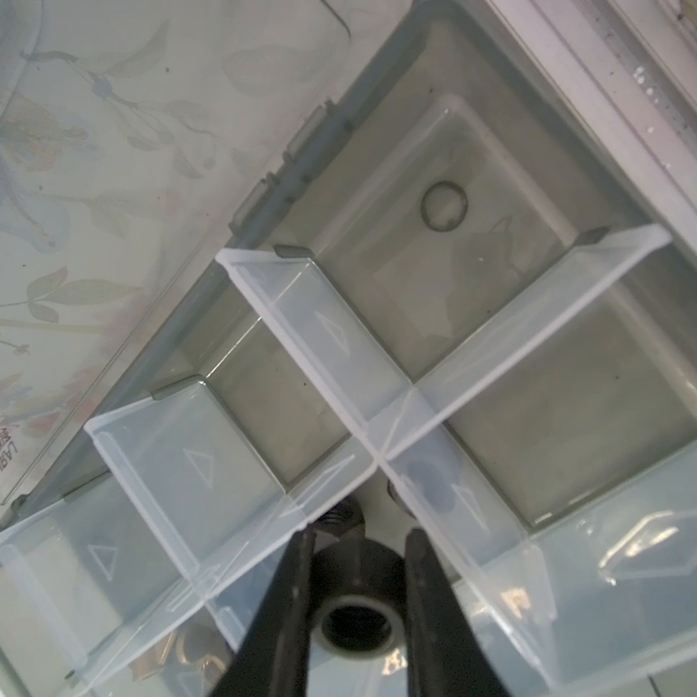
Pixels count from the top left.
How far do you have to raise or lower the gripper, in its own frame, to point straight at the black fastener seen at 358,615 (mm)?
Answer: 5 mm down
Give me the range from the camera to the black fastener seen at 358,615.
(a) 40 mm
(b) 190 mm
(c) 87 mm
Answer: (c) 87 mm
